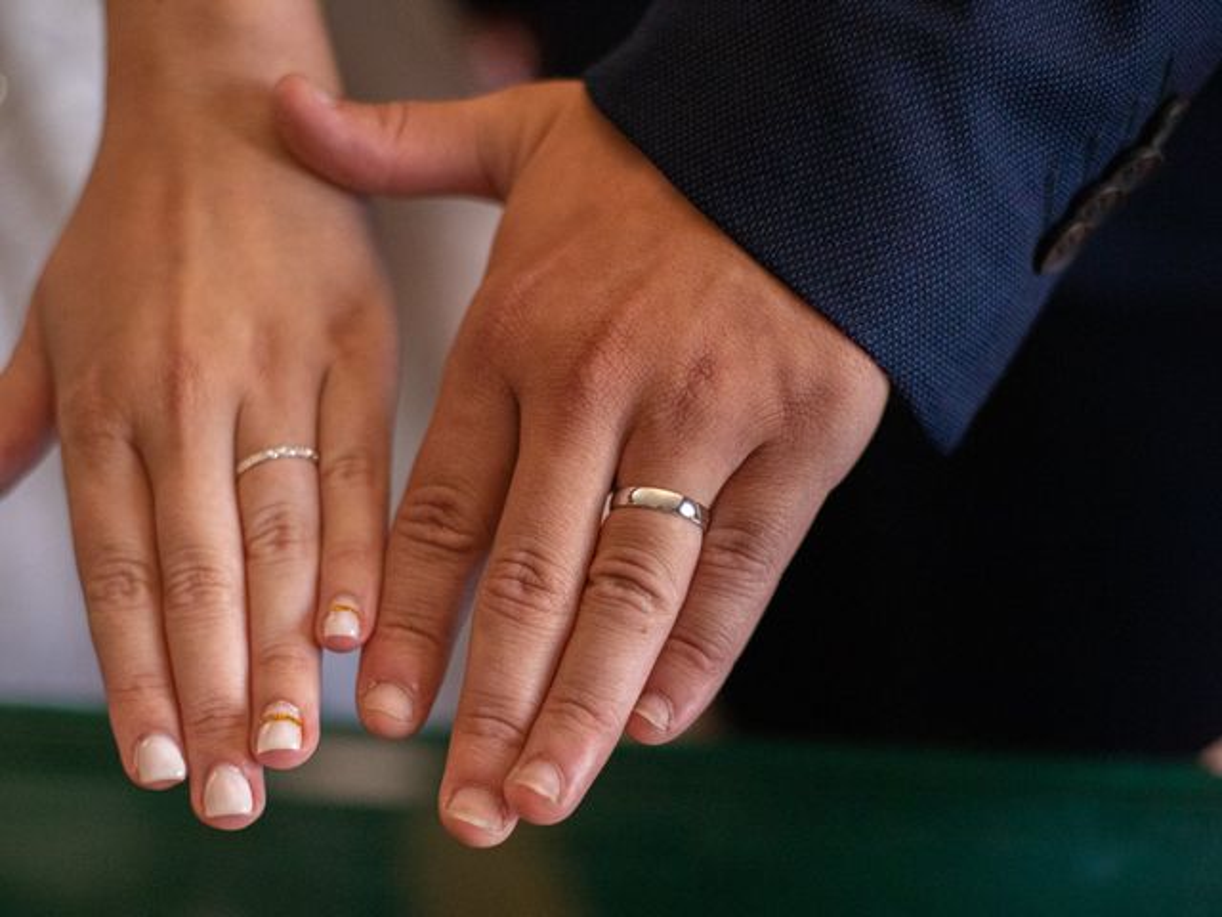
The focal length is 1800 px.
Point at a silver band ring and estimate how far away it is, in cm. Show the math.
Location: (663, 503)
Opposite edges: (613, 493), (709, 514)
Apparent size = √((709 − 613)² + (514 − 493)²) = 98 px
Physical size ≈ 2.1 cm
Depth = focal length × physical size ÷ apparent size = 1800 × 2.1 ÷ 98 = 38.6 cm
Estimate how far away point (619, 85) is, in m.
0.404
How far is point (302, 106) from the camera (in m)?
0.447
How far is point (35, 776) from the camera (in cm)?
47.0
